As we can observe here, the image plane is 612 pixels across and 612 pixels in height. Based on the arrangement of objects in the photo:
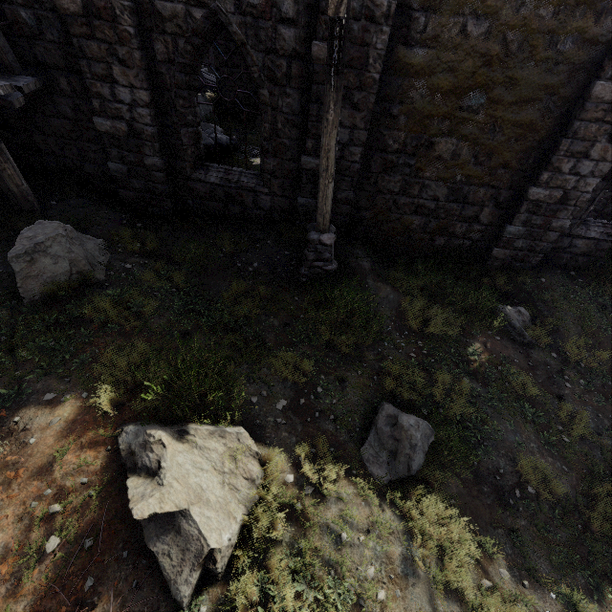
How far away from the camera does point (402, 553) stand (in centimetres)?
355

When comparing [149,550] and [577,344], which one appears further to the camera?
[577,344]

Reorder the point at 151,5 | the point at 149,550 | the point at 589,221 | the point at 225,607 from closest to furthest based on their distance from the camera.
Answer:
the point at 225,607 → the point at 149,550 → the point at 151,5 → the point at 589,221

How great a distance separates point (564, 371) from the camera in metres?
6.68

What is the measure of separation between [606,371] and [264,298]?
300 inches

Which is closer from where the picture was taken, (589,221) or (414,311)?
(414,311)

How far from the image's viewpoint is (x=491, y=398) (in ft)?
18.7

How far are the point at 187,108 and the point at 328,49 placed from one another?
155 inches

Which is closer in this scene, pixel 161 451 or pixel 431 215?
pixel 161 451

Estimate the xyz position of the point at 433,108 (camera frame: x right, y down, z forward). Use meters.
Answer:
(2.68, -4.14, 6.42)

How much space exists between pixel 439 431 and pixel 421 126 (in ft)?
20.3

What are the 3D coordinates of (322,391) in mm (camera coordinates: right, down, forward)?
(292, 1496, 5348)

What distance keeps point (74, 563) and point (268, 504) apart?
190 centimetres

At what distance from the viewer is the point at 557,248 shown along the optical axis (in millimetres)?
8305

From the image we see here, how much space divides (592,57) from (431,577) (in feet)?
29.1

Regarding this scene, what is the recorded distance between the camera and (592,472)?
5.20m

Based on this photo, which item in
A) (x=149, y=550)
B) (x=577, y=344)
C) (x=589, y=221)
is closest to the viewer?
(x=149, y=550)

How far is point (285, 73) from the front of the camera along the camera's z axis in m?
6.21

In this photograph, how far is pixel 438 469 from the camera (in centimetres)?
475

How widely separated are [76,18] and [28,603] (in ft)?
28.6

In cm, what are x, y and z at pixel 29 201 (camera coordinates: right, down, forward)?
(-604, -228, 668)

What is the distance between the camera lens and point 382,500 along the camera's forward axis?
405 cm

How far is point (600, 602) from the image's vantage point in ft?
12.7
